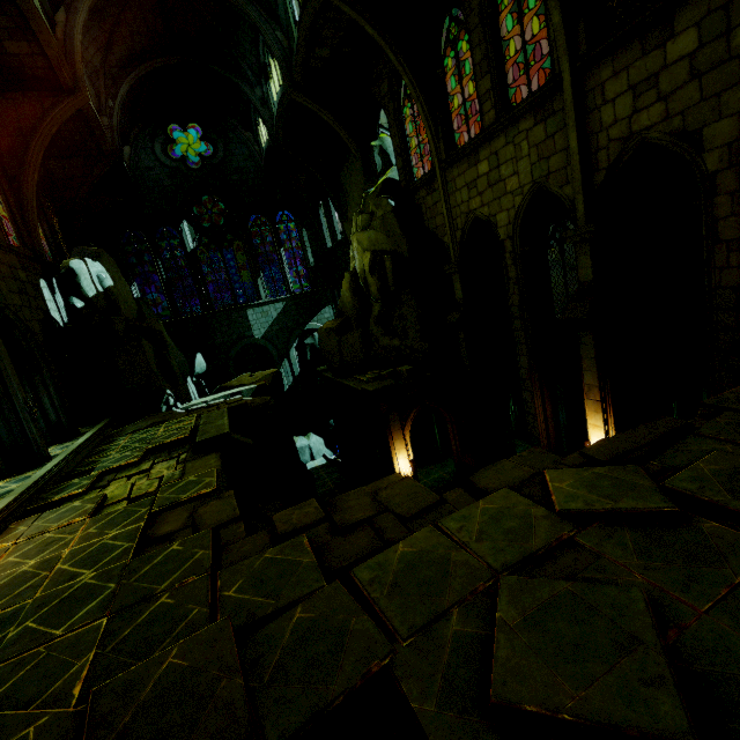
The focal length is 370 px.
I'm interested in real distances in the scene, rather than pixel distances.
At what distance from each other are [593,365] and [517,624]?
9.49 metres

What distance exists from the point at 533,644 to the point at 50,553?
23.6 ft

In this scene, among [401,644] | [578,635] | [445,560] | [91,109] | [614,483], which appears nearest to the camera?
[578,635]

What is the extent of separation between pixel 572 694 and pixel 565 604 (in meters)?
0.71

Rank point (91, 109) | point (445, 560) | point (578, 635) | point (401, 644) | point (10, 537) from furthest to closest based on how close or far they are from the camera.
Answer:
point (91, 109), point (10, 537), point (445, 560), point (401, 644), point (578, 635)

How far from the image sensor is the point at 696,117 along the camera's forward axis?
24.5 feet

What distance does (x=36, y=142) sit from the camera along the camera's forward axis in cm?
1455

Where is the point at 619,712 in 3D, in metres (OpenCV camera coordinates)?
(1.51, 2.08, 2.25)

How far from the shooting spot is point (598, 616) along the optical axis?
2.86 metres

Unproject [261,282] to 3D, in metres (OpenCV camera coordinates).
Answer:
(-8.61, -6.95, 29.47)

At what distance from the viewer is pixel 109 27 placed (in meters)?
18.8

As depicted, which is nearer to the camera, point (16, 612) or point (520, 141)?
point (16, 612)

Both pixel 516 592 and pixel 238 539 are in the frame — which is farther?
pixel 238 539

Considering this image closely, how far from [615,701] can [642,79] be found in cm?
1115

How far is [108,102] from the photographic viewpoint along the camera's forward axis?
19922 millimetres

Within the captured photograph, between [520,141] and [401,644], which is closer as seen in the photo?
[401,644]

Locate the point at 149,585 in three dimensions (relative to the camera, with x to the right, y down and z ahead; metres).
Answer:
(-2.73, 2.67, 4.58)

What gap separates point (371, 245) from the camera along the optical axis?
1738cm

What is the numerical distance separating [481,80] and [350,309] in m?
10.3

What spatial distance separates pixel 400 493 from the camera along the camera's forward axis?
18.2 feet

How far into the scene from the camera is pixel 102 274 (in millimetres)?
16578

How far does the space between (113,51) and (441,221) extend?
65.0 feet

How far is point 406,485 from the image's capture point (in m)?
5.72
